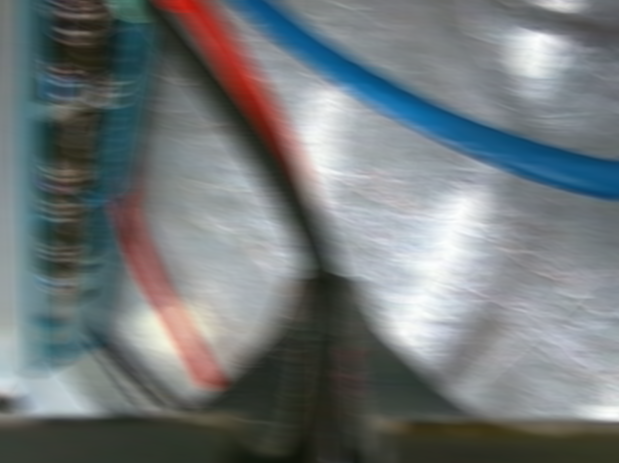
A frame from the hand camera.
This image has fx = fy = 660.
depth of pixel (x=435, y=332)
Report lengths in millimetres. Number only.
192
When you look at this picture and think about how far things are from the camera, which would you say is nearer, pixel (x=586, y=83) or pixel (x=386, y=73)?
pixel (x=586, y=83)
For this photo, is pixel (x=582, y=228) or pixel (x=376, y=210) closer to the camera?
pixel (x=582, y=228)
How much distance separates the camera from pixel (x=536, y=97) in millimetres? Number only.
132
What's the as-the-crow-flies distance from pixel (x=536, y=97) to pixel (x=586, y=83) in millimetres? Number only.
11
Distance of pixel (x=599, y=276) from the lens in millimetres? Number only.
140
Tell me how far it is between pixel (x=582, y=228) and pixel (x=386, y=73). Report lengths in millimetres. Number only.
59
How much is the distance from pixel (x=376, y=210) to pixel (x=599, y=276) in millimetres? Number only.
66
